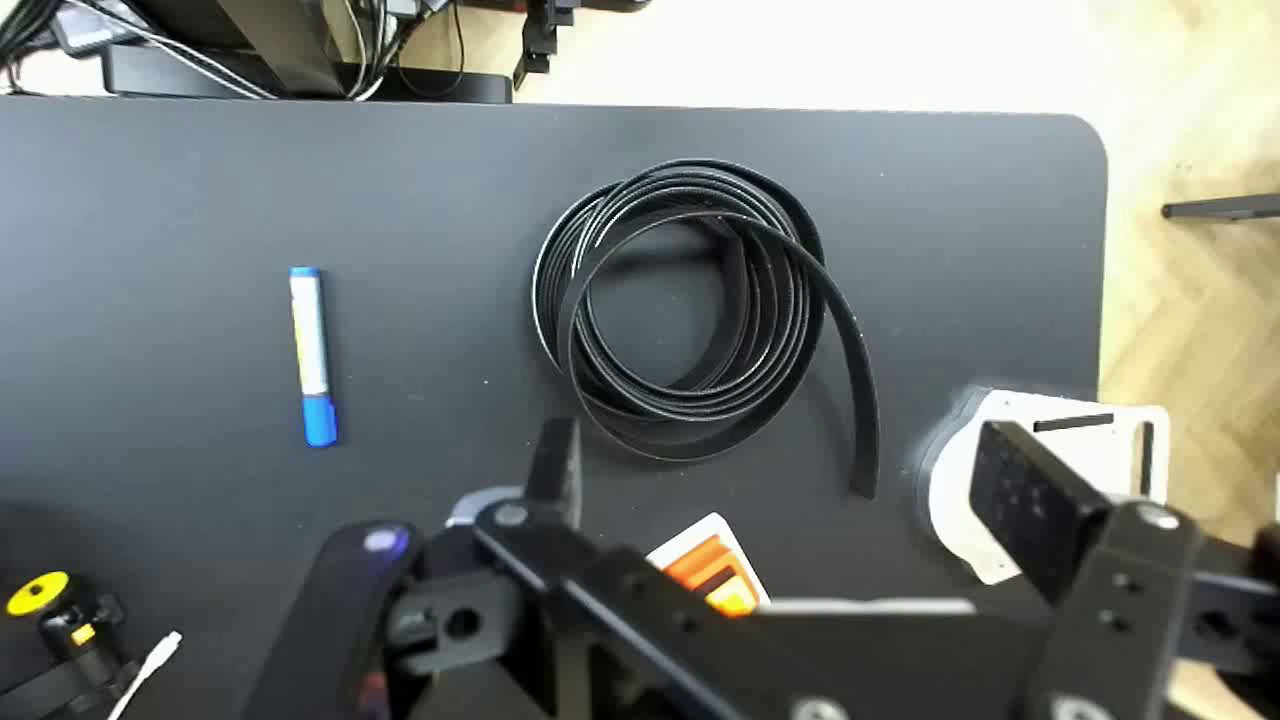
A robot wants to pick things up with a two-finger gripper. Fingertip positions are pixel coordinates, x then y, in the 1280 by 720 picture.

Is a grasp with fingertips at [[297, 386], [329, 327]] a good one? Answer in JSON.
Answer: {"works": false, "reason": "finger_hits_object"}

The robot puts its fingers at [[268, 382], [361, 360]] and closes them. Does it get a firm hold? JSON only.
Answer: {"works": true}

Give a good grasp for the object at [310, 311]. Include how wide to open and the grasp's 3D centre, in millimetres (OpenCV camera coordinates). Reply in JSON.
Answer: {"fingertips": [[281, 357], [342, 353]], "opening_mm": 41, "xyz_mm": [-240, -6, 530]}

